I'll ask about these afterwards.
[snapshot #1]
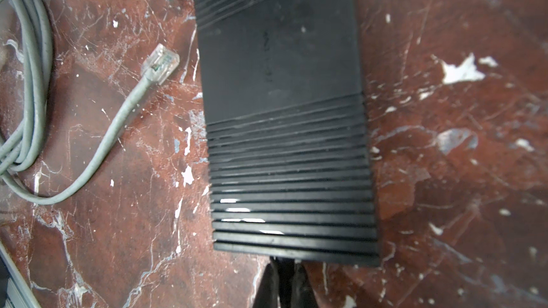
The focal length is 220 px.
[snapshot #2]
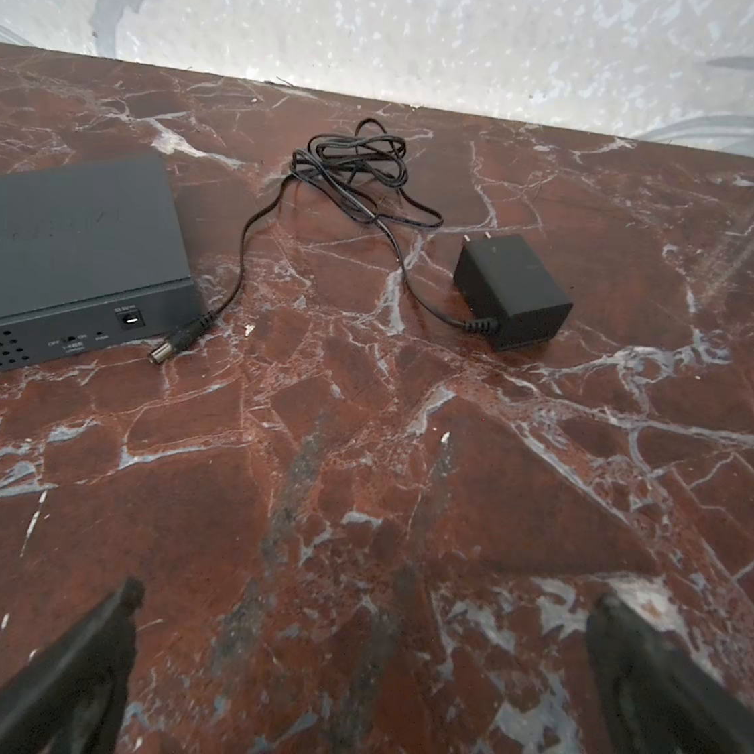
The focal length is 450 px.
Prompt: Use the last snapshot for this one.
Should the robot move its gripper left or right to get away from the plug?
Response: left

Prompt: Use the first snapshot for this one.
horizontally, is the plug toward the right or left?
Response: left

